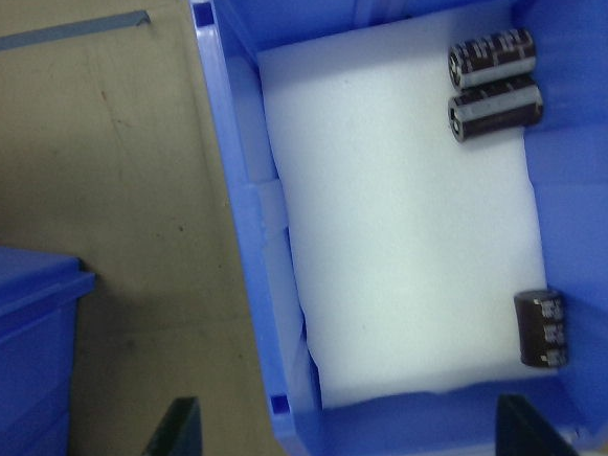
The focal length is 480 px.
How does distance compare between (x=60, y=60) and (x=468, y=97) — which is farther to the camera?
(x=60, y=60)

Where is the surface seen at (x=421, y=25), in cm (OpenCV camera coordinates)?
(7.8, -13.5, 32.1)

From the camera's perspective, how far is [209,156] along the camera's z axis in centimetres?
36.0

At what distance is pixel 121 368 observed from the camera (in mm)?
380

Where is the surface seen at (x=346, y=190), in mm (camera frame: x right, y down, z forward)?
(30, -26, 339)

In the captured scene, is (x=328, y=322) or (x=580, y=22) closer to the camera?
(x=580, y=22)

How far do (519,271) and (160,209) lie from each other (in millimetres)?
264

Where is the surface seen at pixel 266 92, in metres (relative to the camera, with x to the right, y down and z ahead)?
(-0.025, -0.092, 0.329)

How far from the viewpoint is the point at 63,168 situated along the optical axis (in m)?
0.370

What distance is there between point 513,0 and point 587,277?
0.592 ft

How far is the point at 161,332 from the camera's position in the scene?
37.4cm

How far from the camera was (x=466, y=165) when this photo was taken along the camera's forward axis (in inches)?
13.06

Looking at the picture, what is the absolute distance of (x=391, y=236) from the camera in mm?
340

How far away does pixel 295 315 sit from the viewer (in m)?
0.309

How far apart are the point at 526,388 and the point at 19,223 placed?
39.4 centimetres

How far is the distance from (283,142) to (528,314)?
20.0 centimetres

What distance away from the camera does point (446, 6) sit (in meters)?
0.316

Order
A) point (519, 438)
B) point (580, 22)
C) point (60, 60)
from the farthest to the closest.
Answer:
1. point (60, 60)
2. point (580, 22)
3. point (519, 438)

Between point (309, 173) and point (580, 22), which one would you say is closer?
point (580, 22)

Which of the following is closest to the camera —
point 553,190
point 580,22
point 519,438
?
point 519,438

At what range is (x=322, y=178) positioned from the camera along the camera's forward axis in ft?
1.110

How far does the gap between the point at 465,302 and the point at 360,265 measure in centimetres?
7.7

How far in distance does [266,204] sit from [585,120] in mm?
173
